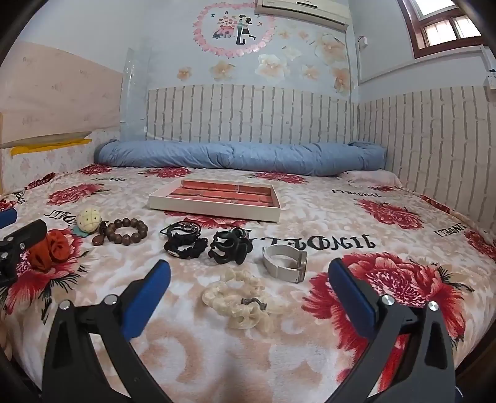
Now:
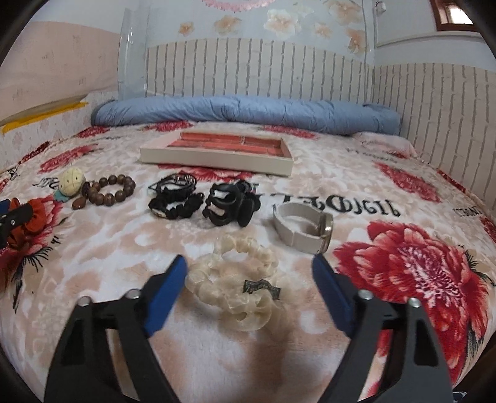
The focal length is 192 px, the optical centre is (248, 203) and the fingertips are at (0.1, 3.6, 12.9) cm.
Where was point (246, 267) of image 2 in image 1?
[243, 292]
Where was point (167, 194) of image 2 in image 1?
[178, 238]
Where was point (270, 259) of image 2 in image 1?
[259, 284]
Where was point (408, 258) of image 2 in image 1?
[375, 280]
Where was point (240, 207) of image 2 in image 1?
[237, 250]
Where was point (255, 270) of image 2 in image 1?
[249, 293]
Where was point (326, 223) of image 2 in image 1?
[301, 259]
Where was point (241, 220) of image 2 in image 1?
[238, 260]
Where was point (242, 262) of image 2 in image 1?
[240, 289]
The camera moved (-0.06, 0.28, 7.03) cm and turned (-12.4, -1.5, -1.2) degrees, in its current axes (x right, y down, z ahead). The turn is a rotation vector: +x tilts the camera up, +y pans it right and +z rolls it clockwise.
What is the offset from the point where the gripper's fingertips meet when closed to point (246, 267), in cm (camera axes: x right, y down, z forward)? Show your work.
In image 1: (243, 292)
Lens distortion: too large to triangulate
Depth: about 14.3 cm
Right of the camera: about -0.2 cm
Down from the camera: about 5.0 cm
From the fingertips = (right, down, depth) - fingertips = (-0.2, 5.0, 14.3) - (0.1, 3.6, 12.9) = (-0.3, 1.4, 1.4) cm
Between the fingers? maybe
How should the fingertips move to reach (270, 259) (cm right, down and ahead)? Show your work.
In image 1: (259, 284)
Lens distortion: too large to triangulate
Depth: about 13.7 cm
Right of the camera: about 1.6 cm
Down from the camera: about 4.2 cm
From the fingertips = (right, down, depth) - fingertips = (1.6, 4.2, 13.7) - (0.1, 3.6, 12.9) = (1.5, 0.6, 0.8) cm
Between the fingers? maybe
